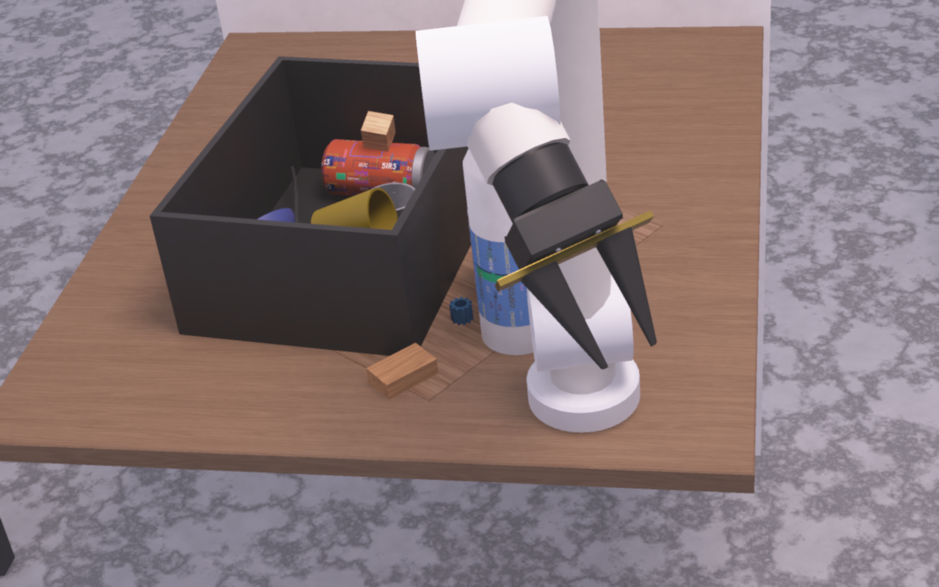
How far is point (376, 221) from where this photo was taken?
1.836 m

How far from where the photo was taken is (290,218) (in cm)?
190.8

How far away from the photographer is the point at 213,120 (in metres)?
2.290

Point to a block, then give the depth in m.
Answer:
[402, 370], 1.713 m

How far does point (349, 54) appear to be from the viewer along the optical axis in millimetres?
2430

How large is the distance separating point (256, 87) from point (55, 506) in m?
1.290

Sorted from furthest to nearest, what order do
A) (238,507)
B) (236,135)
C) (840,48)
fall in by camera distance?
(840,48) → (238,507) → (236,135)

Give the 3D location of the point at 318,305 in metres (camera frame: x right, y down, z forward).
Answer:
(-0.174, 0.014, 1.757)

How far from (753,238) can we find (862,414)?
116.7 cm

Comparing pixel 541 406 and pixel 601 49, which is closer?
pixel 541 406

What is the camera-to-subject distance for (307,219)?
202.9 cm

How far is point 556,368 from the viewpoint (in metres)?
1.611

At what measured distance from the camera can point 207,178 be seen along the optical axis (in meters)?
1.861

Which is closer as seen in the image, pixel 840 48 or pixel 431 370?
pixel 431 370

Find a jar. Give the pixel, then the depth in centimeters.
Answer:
[371,166], 200.7 centimeters

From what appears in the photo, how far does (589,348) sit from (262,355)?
74.5 cm

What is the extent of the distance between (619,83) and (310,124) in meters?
0.479

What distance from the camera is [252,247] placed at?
173.4 centimetres

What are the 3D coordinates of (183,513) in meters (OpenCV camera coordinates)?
(-0.542, 0.418, 2.902)
